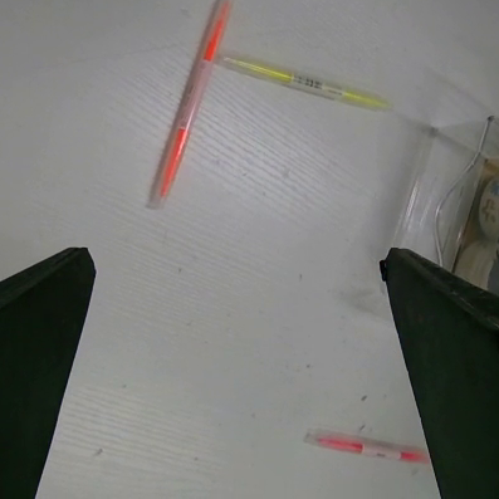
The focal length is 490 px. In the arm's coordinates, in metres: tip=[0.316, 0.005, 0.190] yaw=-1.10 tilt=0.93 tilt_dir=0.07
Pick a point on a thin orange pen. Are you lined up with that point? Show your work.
Thin orange pen: at (201, 68)
Going straight down, the gripper lands at: (115, 215)
Error right in the image ≈ 0.059 m
Error up in the image ≈ 0.096 m
Image right, in the arm's axes = (cos(yaw), sin(yaw)) = (cos(-1.10), sin(-1.10)) = (0.454, -0.891)
Image up, in the arm's axes = (-sin(yaw), cos(yaw)) = (0.891, 0.454)
Move = error right * image right + error up * image up = 0.059 * (0.454, -0.891) + 0.096 * (0.891, 0.454) = (0.112, -0.009) m
Target = tip + move = (0.316, 0.005) + (0.112, -0.009) = (0.428, -0.004) m
Length of the move = sqrt(0.112^2 + (-0.009)^2) = 0.112 m
Lined up (within 0.02 m)? 0.112 >= 0.02, so no
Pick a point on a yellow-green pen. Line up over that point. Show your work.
Yellow-green pen: at (249, 65)
Going straight down, the gripper lands at: (115, 215)
Error right in the image ≈ 0.094 m
Error up in the image ≈ 0.101 m
Image right, in the arm's axes = (cos(yaw), sin(yaw)) = (cos(-1.10), sin(-1.10)) = (0.454, -0.891)
Image up, in the arm's axes = (-sin(yaw), cos(yaw)) = (0.891, 0.454)
Move = error right * image right + error up * image up = 0.094 * (0.454, -0.891) + 0.101 * (0.891, 0.454) = (0.133, -0.038) m
Target = tip + move = (0.316, 0.005) + (0.133, -0.038) = (0.449, -0.033) m
Length of the move = sqrt(0.133^2 + (-0.038)^2) = 0.138 m
Lined up already (within 0.02 m)? 0.138 >= 0.02, so no
